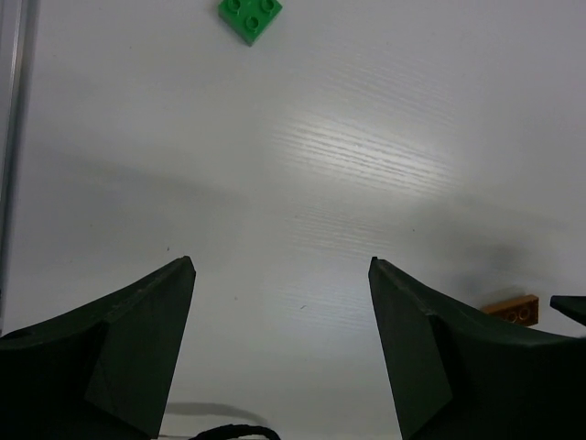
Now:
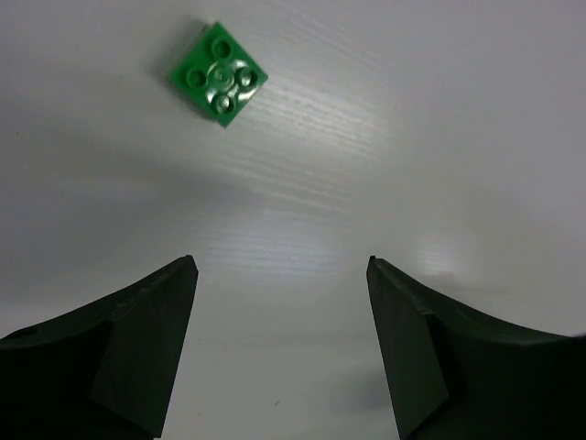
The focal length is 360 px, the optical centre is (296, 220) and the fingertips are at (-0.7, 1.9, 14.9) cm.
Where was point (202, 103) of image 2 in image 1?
[238, 25]
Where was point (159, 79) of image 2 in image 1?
[213, 13]
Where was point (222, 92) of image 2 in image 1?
[250, 13]
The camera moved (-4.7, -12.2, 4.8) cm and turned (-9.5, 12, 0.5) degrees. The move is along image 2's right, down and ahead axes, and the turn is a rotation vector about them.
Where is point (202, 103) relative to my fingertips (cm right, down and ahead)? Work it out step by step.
In image 1: (238, 25)
Lens distortion: small
Corrected for the turn = (238, 25) rotated by (9.5, -12, -0.5) degrees = (142, -76)
Parallax in y = -76 − 103 = -179 px
Pixels from centre = -76 − 220 = -296 px
Depth = (focal length × move down − pixels from centre × move ahead) ÷ parallax = (360 × (-12.2) − (-296) × 4.8) ÷ (-179) = (-4392 − (-1420.8)) ÷ (-179) = -2971.2 ÷ (-179) = 16.6 cm
Right of the camera = (x − centre x) × depth ÷ focal length = (202 − 296) × 16.6 ÷ 360 = -4.3 cm
Down from the camera = (y − centre y) × depth ÷ focal length = (103 − 220) × 16.6 ÷ 360 = -5.4 cm
From the fingertips = (right, down, depth) − fingertips = (-4.3, -5.4, 16.6) − (-0.7, 1.9, 14.9) = (-3.6, -7.3, 1.7) cm
If I closed now, would that point be between the fingertips? no
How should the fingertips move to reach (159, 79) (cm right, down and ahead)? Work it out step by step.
In image 1: (213, 13)
Lens distortion: small
Corrected for the turn = (213, 13) rotated by (9.5, -12, -0.5) degrees = (109, -97)
Parallax in y = -97 − 79 = -176 px
Pixels from centre = -97 − 220 = -317 px
Depth = (focal length × move down − pixels from centre × move ahead) ÷ parallax = (360 × (-12.2) − (-317) × 4.8) ÷ (-176) = (-4392 − (-1521.6)) ÷ (-176) = -2870.4 ÷ (-176) = 16.3 cm
Right of the camera = (x − centre x) × depth ÷ focal length = (159 − 296) × 16.3 ÷ 360 = -6.2 cm
Down from the camera = (y − centre y) × depth ÷ focal length = (79 − 220) × 16.3 ÷ 360 = -6.4 cm
From the fingertips = (right, down, depth) − fingertips = (-6.2, -6.4, 16.3) − (-0.7, 1.9, 14.9) = (-5.5, -8.3, 1.4) cm
If I closed now, would that point be between the fingertips? no
